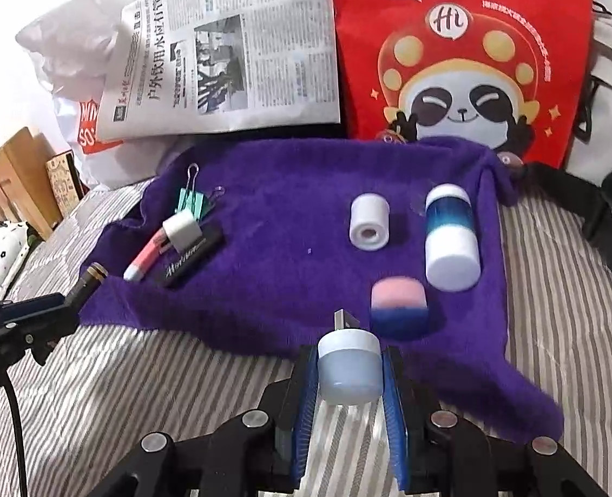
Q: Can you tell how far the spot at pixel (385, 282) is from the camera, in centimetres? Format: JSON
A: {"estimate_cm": 20.1}
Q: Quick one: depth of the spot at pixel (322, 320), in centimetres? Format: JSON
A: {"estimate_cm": 21.0}
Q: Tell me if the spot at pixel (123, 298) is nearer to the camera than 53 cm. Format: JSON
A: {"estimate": true}
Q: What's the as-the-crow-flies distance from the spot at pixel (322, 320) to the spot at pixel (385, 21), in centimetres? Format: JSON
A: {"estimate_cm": 25.2}
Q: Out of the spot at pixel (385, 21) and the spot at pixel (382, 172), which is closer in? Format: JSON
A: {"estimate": "spot at pixel (385, 21)"}
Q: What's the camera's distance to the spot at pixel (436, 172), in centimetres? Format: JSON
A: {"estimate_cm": 27.7}
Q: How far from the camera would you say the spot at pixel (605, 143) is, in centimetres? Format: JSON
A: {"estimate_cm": 19.7}
